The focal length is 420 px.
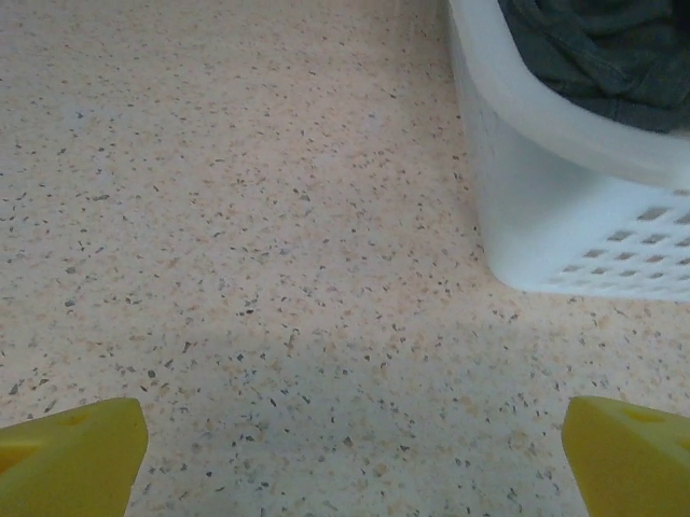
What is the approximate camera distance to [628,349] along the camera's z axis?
0.564ft

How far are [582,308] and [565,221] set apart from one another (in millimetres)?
74

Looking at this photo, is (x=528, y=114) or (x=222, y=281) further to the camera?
(x=222, y=281)

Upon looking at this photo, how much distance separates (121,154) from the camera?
228 millimetres

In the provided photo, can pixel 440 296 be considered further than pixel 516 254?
Yes

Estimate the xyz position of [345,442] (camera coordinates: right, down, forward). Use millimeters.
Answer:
(0, 62, 146)

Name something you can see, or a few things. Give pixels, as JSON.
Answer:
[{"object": "white plastic mesh basket", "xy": [539, 162]}]

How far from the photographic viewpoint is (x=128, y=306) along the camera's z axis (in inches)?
6.83

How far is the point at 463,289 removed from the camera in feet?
0.610

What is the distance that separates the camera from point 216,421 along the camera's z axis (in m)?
0.149

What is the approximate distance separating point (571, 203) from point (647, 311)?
0.101 m

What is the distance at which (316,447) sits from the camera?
0.475ft

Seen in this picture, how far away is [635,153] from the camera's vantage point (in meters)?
0.083

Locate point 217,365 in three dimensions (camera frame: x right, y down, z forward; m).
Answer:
(-0.049, 0.039, 0.161)

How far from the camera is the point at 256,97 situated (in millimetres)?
263

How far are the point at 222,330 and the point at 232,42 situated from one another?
0.231m

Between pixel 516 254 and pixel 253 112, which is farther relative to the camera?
pixel 253 112

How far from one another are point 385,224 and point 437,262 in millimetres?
32
